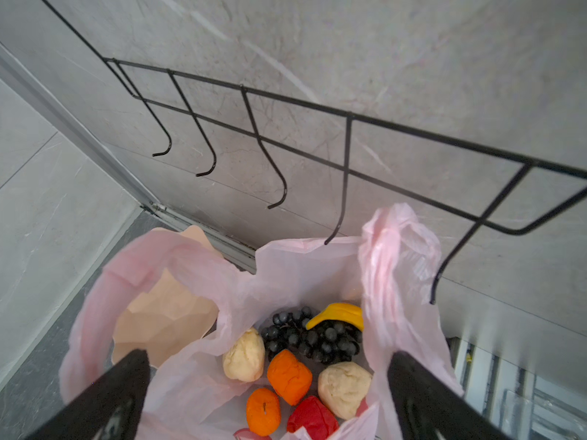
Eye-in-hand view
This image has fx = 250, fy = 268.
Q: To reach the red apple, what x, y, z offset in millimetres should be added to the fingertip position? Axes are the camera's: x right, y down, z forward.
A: (60, 205, 241)
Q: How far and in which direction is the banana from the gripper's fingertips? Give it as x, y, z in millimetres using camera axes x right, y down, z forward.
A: (107, 83, 284)
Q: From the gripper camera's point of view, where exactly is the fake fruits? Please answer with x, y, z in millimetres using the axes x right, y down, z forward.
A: (37, 203, 364)
